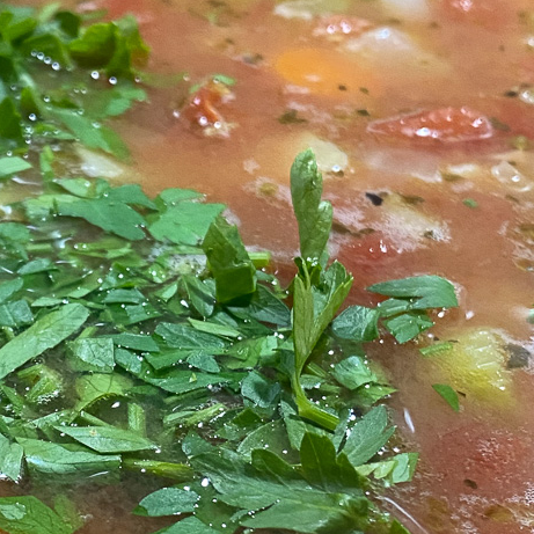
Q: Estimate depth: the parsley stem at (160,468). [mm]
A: Approximately 164mm.
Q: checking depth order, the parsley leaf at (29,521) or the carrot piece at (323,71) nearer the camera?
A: Going with the parsley leaf.
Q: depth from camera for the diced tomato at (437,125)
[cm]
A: The camera is 21.2cm from the diced tomato at (437,125).
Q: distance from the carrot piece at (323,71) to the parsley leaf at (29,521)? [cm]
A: approx 10.2cm
